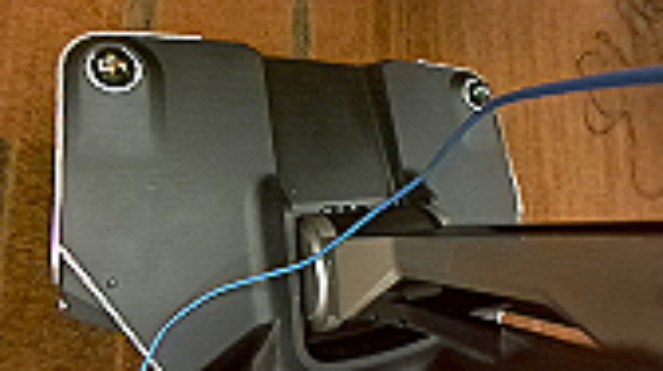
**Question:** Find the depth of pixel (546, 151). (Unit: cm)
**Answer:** Around 108.5 cm.

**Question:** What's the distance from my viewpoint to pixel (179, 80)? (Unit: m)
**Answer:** Roughly 0.432 m.

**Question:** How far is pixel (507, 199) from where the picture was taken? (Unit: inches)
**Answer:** That's 23.6 in.

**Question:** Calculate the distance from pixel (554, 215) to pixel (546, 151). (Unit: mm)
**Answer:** Close to 192 mm.

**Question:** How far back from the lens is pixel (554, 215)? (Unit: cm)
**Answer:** Depth: 106.9 cm.

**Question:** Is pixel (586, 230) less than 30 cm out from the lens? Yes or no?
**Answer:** Yes.

